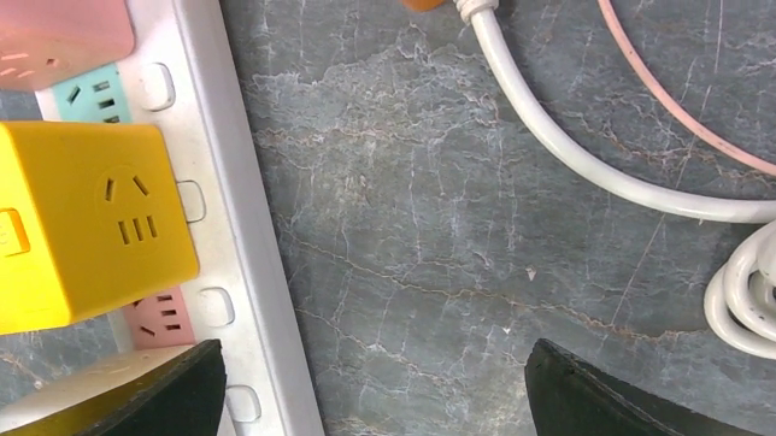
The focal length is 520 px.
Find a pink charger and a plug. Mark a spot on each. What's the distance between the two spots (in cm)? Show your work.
Pink charger: at (16, 45), depth ≈ 15.5 cm
Plug: at (40, 211), depth ≈ 14.5 cm
Gap in the image plane ≈ 5.3 cm
Depth gap = 15.5 − 14.5 = 1.0 cm
Distance = √(gap in the image plane² + depth gap²) = √(5.3² + 1.0²) = 5.4 cm
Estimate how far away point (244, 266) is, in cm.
19.8
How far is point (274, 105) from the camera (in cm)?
20.6
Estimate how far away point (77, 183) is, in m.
0.16
